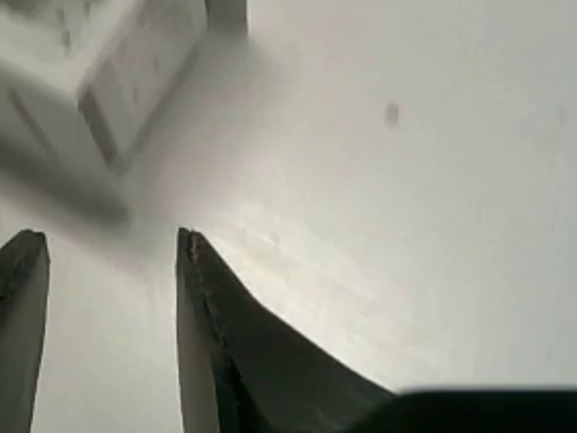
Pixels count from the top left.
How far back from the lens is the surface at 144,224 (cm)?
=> 35.8 centimetres
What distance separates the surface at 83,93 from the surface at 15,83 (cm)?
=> 2.4 centimetres
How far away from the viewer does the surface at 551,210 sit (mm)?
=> 367 millimetres
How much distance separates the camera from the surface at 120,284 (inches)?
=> 13.8 inches
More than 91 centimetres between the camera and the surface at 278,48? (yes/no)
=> No
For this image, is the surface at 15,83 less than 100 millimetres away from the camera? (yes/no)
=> No
